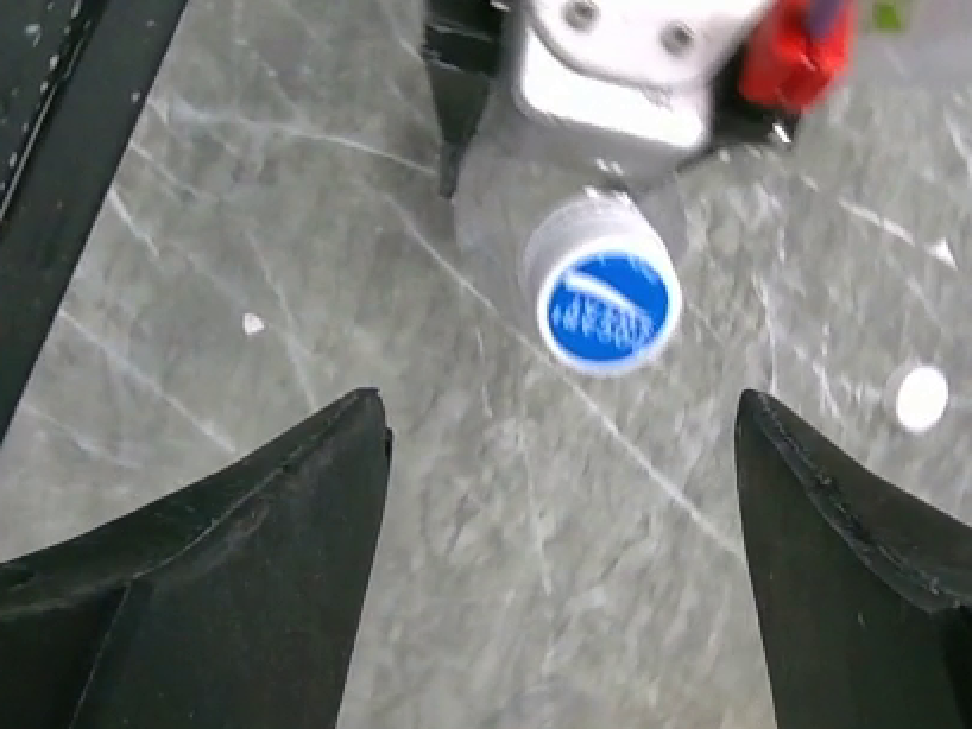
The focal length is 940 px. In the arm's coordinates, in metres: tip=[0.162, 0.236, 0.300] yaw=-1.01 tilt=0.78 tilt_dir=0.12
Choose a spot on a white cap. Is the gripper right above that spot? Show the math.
White cap: pixel (597, 269)
Where the gripper would land: (326, 228)
Offset right in the picture ≈ 0.019 m
Offset up in the picture ≈ 0.017 m (measured parallel to the ground, though from here the point appears below the landing spot)
Picture right, in the arm's axes = (cos(yaw), sin(yaw)) = (cos(-1.01), sin(-1.01)) = (0.532, -0.847)
Picture up, in the arm's axes = (-sin(yaw), cos(yaw)) = (0.847, 0.532)
Move = offset right × picture right + offset up × picture up = 0.019 × (0.532, -0.847) + 0.017 × (0.847, 0.532) = (0.025, -0.007) m
Target = tip + move = (0.162, 0.236) + (0.025, -0.007) = (0.187, 0.229) m
Length of the move = √(0.025² + (-0.007)²) = 0.026 m
Lined up (within 0.02 m)? 0.026 ≥ 0.02, so no
